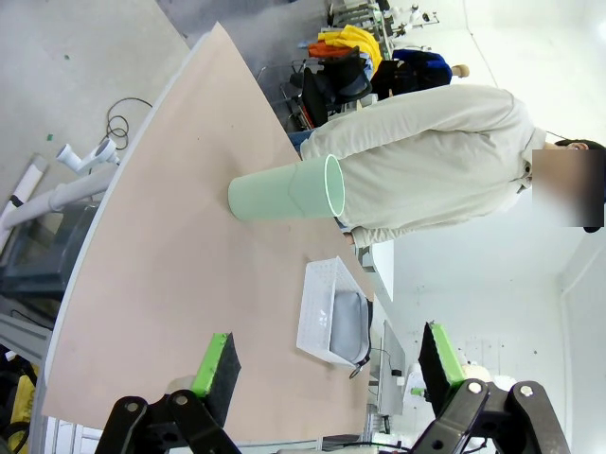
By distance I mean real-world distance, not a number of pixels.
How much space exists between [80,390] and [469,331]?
3.55 metres

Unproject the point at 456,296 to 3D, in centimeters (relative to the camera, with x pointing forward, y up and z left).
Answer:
(339.2, -56.1, -156.9)

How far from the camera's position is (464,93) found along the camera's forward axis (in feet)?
2.34

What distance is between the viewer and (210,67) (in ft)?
1.52

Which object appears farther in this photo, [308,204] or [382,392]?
[382,392]

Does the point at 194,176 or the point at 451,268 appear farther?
the point at 451,268

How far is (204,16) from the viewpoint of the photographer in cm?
184.7

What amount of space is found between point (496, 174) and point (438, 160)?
16.9 cm

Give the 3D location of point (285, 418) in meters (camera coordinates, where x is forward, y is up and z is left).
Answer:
(0.600, -0.337, 0.047)

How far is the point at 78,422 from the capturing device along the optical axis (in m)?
0.23

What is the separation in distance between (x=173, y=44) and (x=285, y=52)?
1.67m

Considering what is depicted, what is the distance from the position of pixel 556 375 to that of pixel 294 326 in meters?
3.26

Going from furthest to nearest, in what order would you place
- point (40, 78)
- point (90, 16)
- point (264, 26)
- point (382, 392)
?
1. point (264, 26)
2. point (382, 392)
3. point (90, 16)
4. point (40, 78)

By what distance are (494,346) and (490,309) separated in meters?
0.39

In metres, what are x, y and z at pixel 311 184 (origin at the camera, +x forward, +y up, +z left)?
(0.437, 0.077, -0.003)

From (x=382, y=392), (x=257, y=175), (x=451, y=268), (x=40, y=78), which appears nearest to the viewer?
(x=257, y=175)

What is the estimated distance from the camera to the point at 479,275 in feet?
10.37

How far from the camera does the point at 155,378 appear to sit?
33.6cm

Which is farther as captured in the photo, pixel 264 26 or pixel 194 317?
pixel 264 26

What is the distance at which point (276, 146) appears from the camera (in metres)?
0.66

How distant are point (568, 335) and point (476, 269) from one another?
119.8 cm

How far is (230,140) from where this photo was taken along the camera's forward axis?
51.1cm

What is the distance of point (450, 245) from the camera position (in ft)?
9.64
